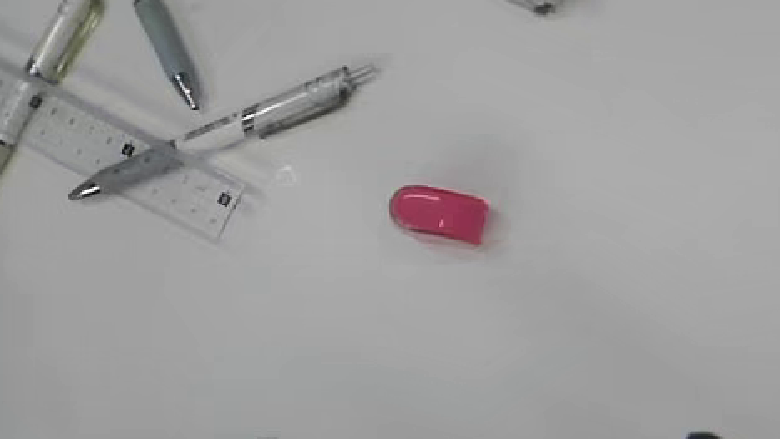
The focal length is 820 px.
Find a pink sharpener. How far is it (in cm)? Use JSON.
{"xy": [441, 212], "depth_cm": 32.3}
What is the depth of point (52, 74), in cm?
38.0
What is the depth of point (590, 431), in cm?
34.6
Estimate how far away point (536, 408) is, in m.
0.349
